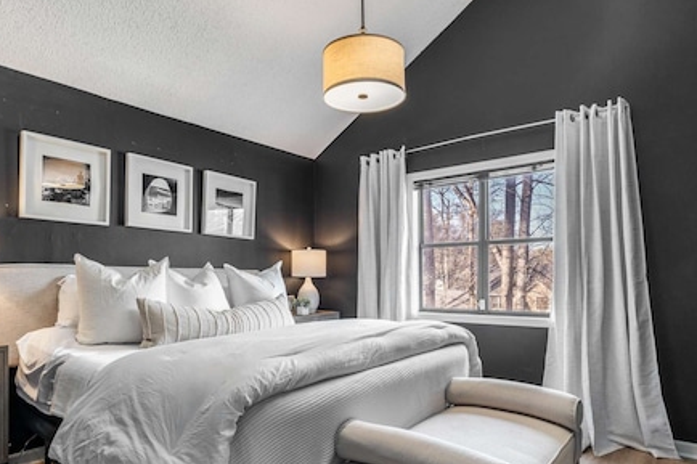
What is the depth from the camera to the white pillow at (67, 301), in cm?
274.0
